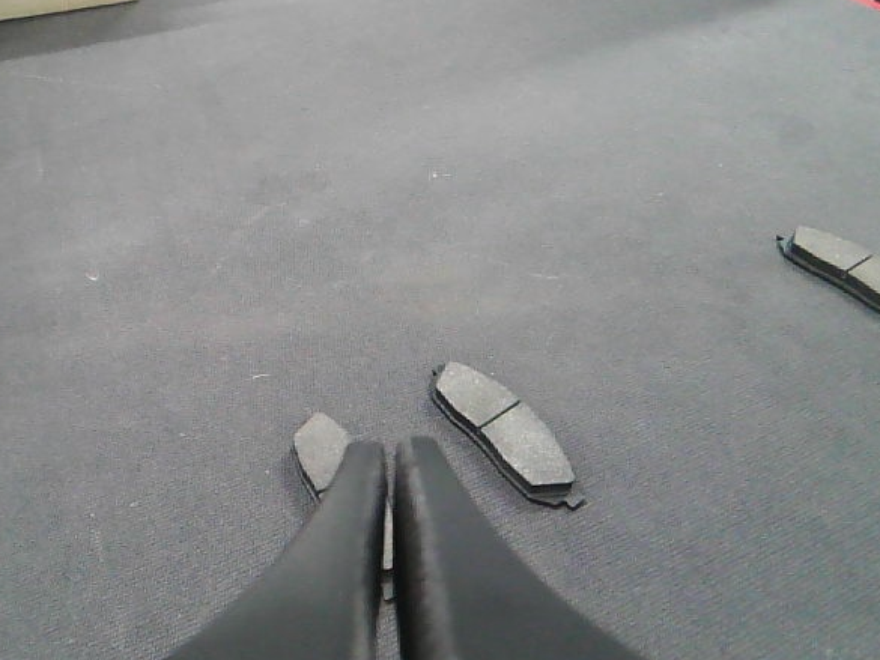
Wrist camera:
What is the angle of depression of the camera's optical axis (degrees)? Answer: 44°
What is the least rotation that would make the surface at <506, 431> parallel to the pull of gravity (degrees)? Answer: 89°
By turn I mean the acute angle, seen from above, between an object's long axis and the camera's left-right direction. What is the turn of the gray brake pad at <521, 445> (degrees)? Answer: 53°
